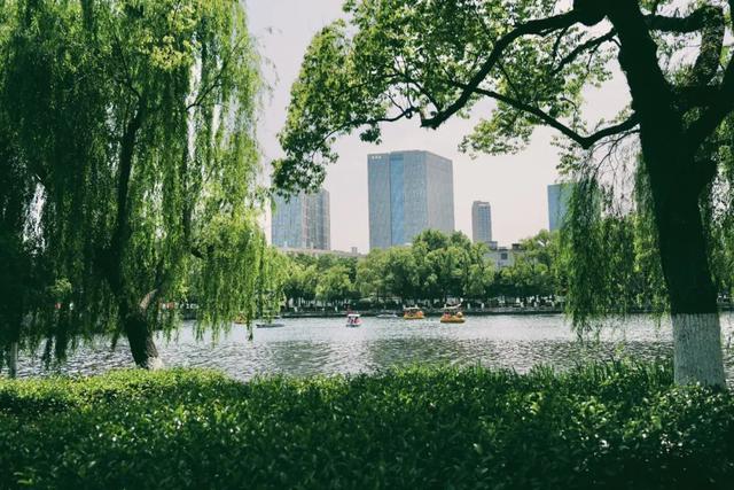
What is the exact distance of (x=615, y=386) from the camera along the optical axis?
7465mm

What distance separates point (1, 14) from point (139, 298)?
6.97 metres

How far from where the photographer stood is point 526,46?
12.3m

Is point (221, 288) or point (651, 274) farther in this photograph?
point (221, 288)

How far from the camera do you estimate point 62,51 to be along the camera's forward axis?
39.0 feet

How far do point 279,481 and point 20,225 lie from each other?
10.9 m

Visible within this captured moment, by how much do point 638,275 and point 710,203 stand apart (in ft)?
7.12

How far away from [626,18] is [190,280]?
11491 millimetres

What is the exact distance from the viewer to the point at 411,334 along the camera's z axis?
55.2m

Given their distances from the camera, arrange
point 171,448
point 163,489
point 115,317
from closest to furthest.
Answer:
point 163,489 < point 171,448 < point 115,317

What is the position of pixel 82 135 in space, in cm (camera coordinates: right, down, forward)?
(-565, -216, 1171)

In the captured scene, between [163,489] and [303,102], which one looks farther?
[303,102]

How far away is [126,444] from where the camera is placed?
4.86 metres

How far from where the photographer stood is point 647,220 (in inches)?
461

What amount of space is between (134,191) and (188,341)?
46782 mm

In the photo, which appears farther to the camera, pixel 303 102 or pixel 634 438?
pixel 303 102

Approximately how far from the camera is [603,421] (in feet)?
16.9

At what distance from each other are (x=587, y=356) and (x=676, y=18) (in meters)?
23.0

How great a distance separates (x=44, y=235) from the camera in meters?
12.2

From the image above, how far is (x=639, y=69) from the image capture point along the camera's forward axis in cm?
826

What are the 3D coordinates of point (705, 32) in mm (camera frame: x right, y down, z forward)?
(5233, -3276, 9125)

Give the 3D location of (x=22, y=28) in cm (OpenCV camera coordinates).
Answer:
(-717, -451, 1229)

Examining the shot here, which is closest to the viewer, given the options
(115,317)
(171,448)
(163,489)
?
(163,489)
